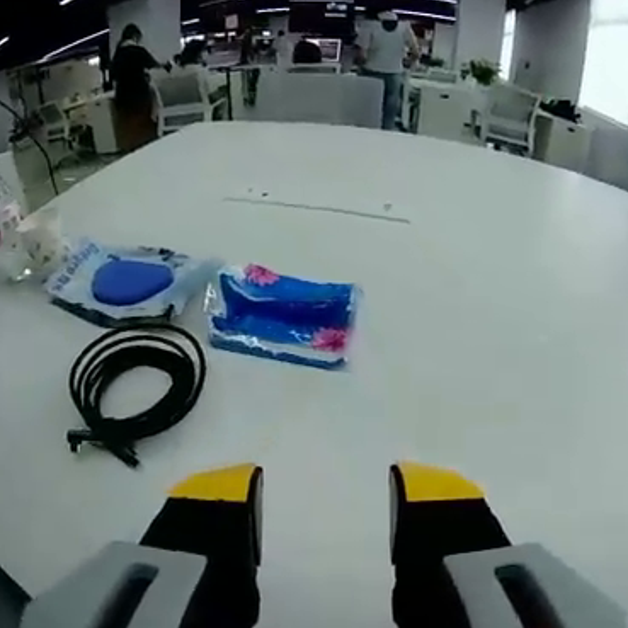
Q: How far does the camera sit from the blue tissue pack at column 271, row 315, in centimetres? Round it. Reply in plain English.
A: The blue tissue pack at column 271, row 315 has a depth from the camera of 32cm.
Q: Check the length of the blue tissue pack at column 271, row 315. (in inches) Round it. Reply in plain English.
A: A ruler laid along the blue tissue pack at column 271, row 315 would read about 5in.
